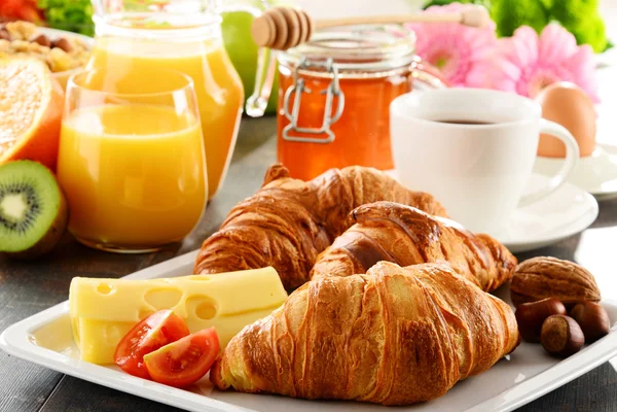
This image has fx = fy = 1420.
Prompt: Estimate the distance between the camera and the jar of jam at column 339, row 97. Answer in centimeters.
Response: 89.9

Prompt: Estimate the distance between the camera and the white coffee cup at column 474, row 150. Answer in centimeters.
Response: 83.8

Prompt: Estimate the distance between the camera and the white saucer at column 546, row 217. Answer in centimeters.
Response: 87.5

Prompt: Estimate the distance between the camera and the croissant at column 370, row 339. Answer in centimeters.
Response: 65.2

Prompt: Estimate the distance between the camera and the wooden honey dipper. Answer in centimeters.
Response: 91.4

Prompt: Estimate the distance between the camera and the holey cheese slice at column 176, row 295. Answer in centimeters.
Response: 71.8

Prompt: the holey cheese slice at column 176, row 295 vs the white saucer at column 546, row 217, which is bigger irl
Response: white saucer

